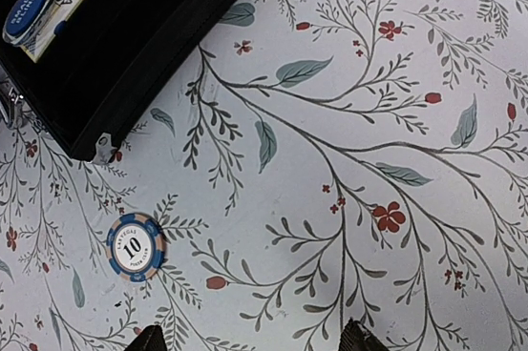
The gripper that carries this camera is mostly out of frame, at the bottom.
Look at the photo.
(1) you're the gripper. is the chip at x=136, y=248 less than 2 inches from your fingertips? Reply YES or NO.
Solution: NO
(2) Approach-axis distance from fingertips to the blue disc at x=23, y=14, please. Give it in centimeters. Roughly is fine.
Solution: 17 centimeters
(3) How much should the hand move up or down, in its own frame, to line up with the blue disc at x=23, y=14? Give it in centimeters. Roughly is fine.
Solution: 12 centimeters up
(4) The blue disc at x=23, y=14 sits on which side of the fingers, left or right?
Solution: left
